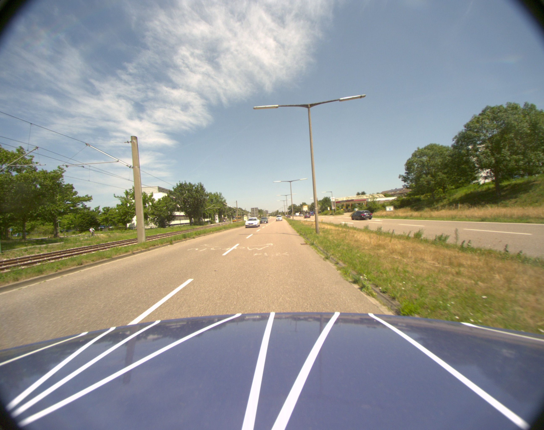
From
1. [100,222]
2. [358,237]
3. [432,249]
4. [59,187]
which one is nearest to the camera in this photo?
[432,249]

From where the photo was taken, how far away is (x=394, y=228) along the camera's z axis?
15.0 metres

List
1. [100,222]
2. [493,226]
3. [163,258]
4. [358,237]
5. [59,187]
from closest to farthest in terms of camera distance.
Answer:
[163,258] < [358,237] < [493,226] < [59,187] < [100,222]

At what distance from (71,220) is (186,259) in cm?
7904

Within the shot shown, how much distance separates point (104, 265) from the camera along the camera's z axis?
6.94 meters

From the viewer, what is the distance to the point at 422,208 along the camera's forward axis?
3308 cm

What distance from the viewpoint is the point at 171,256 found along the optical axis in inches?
337

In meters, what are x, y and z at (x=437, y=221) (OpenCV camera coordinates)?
(15.32, 0.38, 17.83)

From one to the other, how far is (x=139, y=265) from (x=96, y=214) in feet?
243

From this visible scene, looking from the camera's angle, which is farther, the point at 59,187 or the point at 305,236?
the point at 59,187

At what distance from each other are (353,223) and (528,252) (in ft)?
60.6

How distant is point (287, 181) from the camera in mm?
40954

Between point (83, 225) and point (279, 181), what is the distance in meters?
62.5

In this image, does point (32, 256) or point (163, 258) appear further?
point (32, 256)

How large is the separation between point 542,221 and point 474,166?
1469 centimetres

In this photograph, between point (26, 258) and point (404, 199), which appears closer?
point (26, 258)

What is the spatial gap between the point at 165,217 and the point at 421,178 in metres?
60.9

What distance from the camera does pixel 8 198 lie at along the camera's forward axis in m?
19.4

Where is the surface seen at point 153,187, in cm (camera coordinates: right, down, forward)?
(-4197, -1028, 6701)

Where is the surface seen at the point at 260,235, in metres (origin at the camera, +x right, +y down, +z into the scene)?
(-1.04, 1.54, 16.38)

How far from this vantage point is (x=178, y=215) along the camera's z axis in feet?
237

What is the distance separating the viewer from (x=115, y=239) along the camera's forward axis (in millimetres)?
21619

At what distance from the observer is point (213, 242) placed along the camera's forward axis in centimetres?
1253
